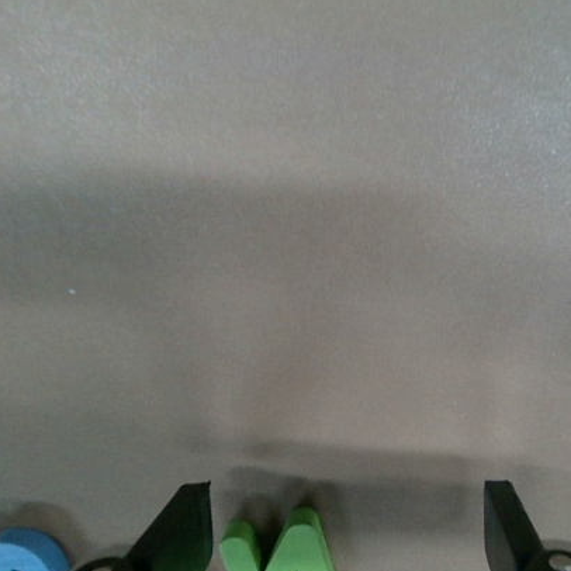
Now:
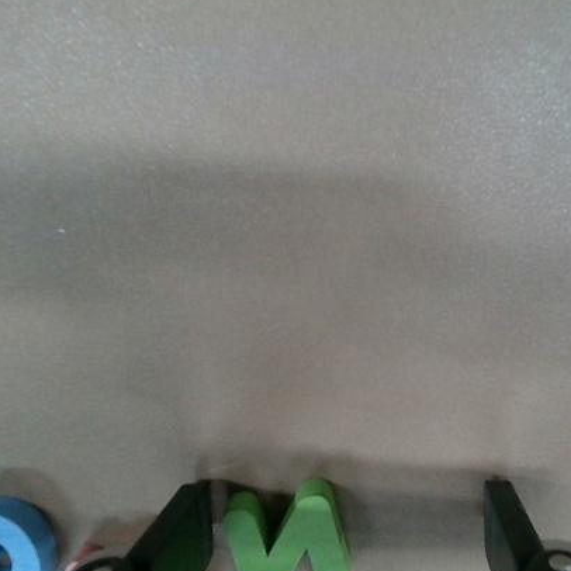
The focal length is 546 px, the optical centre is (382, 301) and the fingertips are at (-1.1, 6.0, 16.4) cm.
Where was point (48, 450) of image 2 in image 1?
[62, 481]
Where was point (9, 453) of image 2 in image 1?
[26, 485]
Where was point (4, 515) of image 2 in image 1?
[24, 545]
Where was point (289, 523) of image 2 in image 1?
[279, 549]
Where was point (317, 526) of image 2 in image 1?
[305, 551]
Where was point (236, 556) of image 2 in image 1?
out of view
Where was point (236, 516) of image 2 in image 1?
[232, 543]
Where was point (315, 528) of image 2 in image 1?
[304, 552]
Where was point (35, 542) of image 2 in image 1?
[51, 569]
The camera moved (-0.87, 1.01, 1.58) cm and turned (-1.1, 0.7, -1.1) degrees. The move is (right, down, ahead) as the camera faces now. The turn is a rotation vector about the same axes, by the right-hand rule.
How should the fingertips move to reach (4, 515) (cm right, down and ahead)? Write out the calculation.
In image 1: (24, 545)
Lens distortion: small
With the camera's turn undone = (24, 545) rotated by (1.1, -0.7, 1.1) degrees = (13, 528)
Parallax in y = 528 − 515 = 13 px
Pixels from centre = 528 − 301 = 227 px
Depth = (focal length × move down − pixels from centre × move ahead) / parallax = (546 × 1.01 − 227 × 1.58) / 13 = (551.46 − 358.66) / 13 = 192.8 / 13 = 14.8 cm
Right of the camera ≈ -10.4 cm
Down from the camera ≈ 5.9 cm
From the fingertips = (right, down, depth) − fingertips = (-10.4, 5.9, 14.8) − (-1.1, 6.0, 16.4) = (-9.3, -0.1, -1.6) cm
Between the fingers? no
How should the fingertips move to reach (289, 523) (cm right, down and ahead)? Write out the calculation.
In image 1: (279, 549)
Lens distortion: small
With the camera's turn undone = (279, 549) rotated by (1.1, -0.7, 1.1) degrees = (268, 535)
Parallax in x = 268 − 289 = -21 px
Pixels from centre = 268 − 382 = -114 px
Depth = (focal length × move right − pixels from centre × move ahead) / parallax = (546 × (-0.87) − (-114) × 1.58) / (-21) = (-475.02 − (-180.12)) / (-21) = -294.9 / (-21) = 14.0 cm
Right of the camera = (x − centre x) × depth / focal length = (289 − 382) × 14.0 / 546 = -2.4 cm
Down from the camera = (y − centre y) × depth / focal length = (523 − 301) × 14.0 / 546 = 5.7 cm
From the fingertips = (right, down, depth) − fingertips = (-2.4, 5.7, 14.0) − (-1.1, 6.0, 16.4) = (-1.3, -0.3, -2.4) cm
Between the fingers? yes
